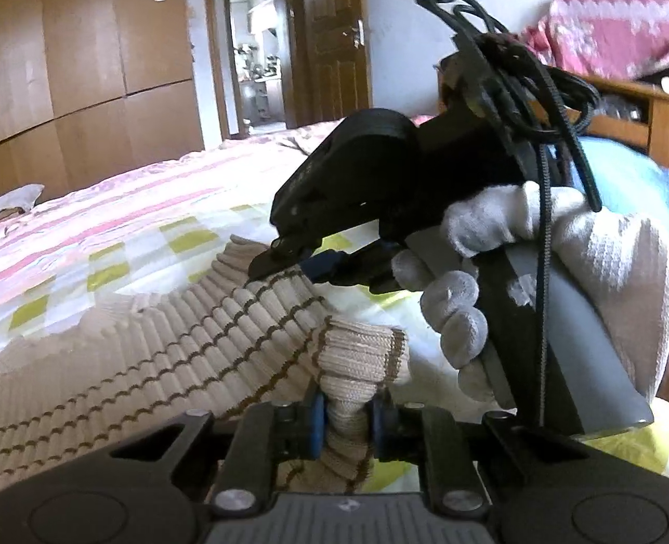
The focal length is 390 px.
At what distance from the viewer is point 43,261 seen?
1.721 ft

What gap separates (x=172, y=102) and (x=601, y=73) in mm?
2190

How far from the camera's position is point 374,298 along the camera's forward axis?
12.63 inches

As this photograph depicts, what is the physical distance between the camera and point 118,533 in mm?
44

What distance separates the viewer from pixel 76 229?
0.649 metres

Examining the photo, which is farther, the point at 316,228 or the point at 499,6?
the point at 499,6

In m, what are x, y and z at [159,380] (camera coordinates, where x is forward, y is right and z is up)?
(0.222, -0.112, -0.068)

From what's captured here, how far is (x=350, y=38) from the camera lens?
2.319 m

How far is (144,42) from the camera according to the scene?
5.638ft

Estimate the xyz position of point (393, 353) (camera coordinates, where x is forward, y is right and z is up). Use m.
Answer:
(0.120, 0.019, -0.026)

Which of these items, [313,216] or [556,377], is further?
[313,216]

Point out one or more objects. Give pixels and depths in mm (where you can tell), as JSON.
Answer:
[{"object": "checked bedspread", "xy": [101, 246], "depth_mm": 518}, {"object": "open doorway", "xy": [257, 54]}, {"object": "beige ribbed sweater", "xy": [137, 350], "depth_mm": 254}]

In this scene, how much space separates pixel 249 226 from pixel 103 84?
194.7 centimetres

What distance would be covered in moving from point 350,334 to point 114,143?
226.7cm

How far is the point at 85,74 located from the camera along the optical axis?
1598 millimetres

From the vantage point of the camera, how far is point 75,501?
0.048m

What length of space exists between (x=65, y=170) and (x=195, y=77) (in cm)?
92.5

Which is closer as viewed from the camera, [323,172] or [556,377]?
[556,377]
